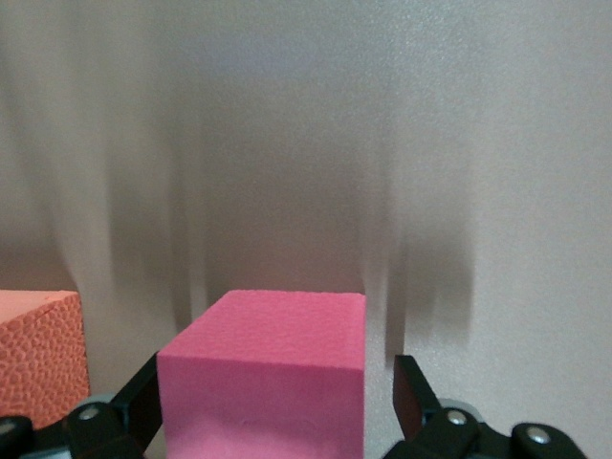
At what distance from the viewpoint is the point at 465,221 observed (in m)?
0.146

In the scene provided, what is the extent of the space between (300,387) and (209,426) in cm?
3.1

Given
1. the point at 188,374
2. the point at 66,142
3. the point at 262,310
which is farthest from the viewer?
the point at 66,142

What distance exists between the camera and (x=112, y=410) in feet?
0.358

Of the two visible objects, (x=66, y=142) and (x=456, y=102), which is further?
(x=66, y=142)

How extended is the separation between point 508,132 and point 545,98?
0.017 metres

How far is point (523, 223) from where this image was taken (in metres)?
0.143

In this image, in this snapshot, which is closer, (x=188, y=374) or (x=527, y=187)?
(x=188, y=374)

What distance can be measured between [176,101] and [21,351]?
0.386 ft

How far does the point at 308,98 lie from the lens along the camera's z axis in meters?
0.148

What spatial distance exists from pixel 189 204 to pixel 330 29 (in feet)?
0.300

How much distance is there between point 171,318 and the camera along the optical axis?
171 mm

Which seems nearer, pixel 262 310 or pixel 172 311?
pixel 262 310

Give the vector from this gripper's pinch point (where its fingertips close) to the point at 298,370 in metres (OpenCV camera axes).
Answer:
(0.008, -0.026, -0.065)

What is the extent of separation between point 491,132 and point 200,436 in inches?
5.68

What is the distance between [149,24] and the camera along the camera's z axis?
5.99 inches

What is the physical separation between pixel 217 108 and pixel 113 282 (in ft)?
0.308

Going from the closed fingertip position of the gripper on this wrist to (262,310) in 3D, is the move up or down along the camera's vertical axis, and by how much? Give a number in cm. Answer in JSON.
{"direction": "up", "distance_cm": 3.3}

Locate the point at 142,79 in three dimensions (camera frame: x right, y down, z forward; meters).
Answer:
(-0.071, -0.065, 0.156)

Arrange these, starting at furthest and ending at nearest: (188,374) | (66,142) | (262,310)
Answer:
1. (66,142)
2. (262,310)
3. (188,374)

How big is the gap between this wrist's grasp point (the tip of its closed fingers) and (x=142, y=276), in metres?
0.079

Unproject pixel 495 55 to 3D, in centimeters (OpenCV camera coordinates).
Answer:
(6.9, -6.6, 13.6)

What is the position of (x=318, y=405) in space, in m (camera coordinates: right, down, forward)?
(0.003, 0.046, 0.100)

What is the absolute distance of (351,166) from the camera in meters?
0.149

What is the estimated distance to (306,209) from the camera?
0.154 m

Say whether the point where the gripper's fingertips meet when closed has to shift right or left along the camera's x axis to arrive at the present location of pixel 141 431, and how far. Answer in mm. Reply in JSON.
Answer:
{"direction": "left", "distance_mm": 45}

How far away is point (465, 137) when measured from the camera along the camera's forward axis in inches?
5.57
